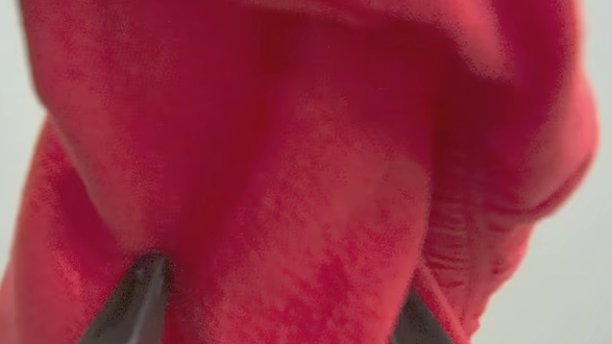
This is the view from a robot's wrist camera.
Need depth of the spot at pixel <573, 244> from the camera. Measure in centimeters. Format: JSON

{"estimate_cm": 56.6}

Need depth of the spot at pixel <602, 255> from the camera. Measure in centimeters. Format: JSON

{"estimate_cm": 55.2}

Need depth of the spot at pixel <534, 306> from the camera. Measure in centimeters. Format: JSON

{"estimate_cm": 60.5}

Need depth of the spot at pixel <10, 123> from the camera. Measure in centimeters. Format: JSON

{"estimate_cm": 48.4}

